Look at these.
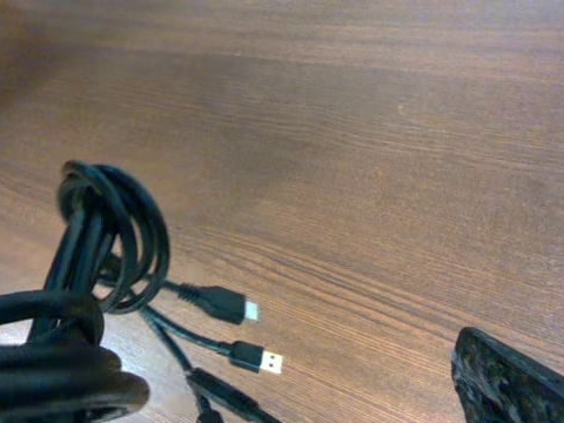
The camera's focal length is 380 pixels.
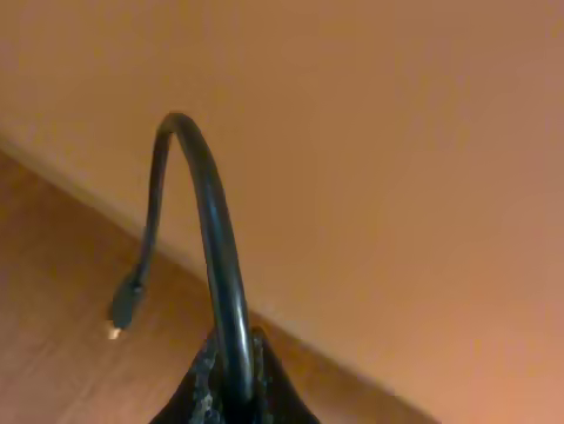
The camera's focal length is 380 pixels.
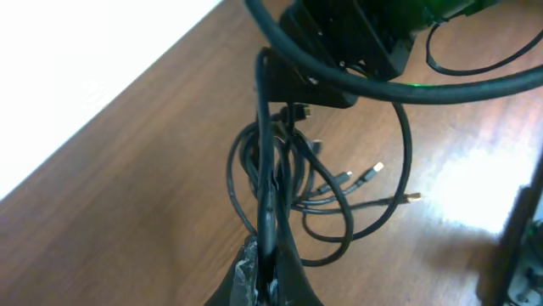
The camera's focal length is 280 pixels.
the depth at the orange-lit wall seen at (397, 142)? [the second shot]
Approximately 0.269 metres.

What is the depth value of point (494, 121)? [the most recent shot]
0.487 metres.

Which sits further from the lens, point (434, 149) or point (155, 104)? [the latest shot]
That would be point (155, 104).

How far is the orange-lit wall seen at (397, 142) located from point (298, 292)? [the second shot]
roughly 0.204 metres

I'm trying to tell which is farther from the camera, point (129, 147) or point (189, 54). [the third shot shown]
Point (189, 54) is deeper.

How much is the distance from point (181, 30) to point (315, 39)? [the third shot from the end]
Looks like 0.219 metres.

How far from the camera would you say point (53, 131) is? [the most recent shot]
It's roughly 0.522 metres from the lens.

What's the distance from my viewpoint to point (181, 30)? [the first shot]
Somewhere near 0.572 metres.

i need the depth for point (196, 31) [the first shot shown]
0.561 metres.

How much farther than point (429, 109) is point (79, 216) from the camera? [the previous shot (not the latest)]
About 0.177 metres.

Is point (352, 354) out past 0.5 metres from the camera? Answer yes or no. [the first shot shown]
no

